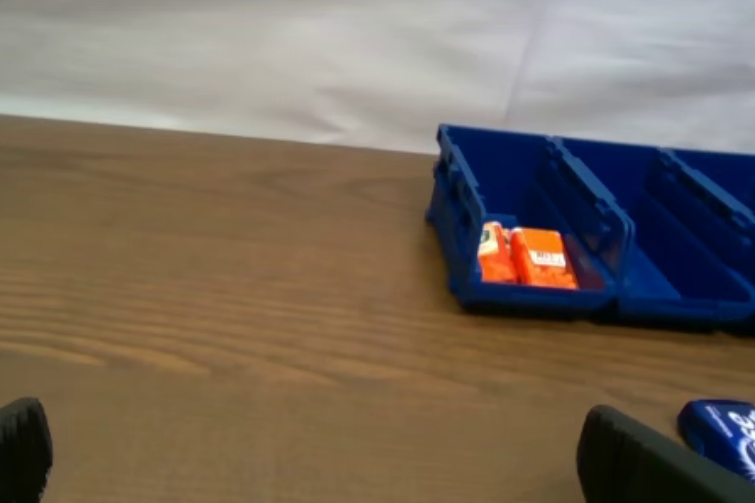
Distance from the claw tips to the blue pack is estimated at twelve inches.
